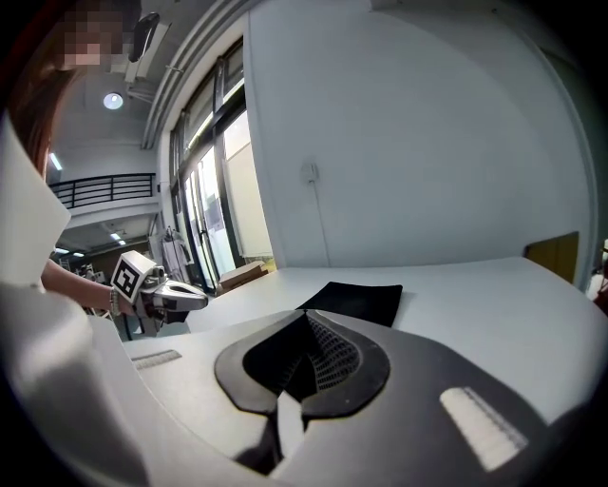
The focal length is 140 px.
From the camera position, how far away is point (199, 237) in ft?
7.25

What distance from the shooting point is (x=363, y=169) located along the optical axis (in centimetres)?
59.0

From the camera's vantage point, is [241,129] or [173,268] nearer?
[241,129]

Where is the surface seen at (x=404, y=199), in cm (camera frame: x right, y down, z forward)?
(43.1, -17.3, 52.9)

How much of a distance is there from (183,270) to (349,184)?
377.3 centimetres

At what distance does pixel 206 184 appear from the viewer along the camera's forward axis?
1954 millimetres

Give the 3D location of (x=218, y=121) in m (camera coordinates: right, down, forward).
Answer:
(-1.204, -1.655, 1.473)

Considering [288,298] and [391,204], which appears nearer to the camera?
[288,298]

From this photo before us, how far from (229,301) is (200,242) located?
7.489ft

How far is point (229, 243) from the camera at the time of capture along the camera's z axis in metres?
1.75

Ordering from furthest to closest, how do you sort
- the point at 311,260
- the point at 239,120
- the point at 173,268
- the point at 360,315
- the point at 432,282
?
the point at 173,268 > the point at 239,120 > the point at 311,260 > the point at 432,282 > the point at 360,315

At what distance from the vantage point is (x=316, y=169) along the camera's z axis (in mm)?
704

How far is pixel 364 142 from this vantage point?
0.56 m

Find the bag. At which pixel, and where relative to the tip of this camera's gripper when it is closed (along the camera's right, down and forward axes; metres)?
(357,302), offset (0.150, 0.116, 0.243)

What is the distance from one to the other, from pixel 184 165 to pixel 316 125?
10.487ft

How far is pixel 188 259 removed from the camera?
2743 mm

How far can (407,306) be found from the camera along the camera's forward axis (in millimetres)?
282

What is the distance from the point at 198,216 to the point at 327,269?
2.55 m
